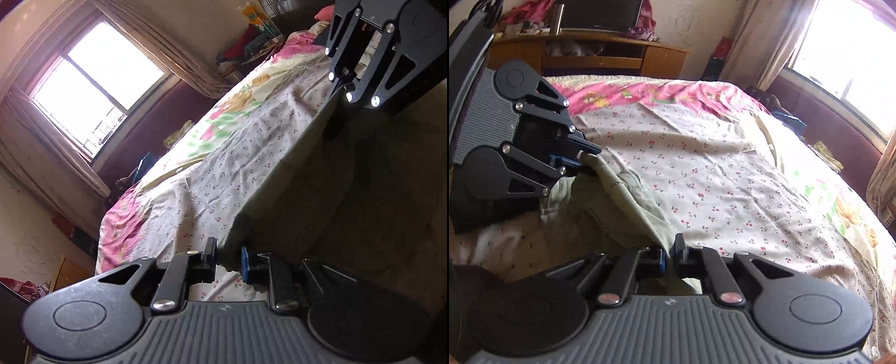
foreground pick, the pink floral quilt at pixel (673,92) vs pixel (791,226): Pixel (791,226)
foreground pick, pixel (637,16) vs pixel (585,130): Pixel (585,130)
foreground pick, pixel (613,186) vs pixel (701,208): Pixel (613,186)
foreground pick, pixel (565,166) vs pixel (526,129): Pixel (526,129)
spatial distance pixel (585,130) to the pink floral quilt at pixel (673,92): 541 mm
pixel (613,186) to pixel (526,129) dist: 90 mm
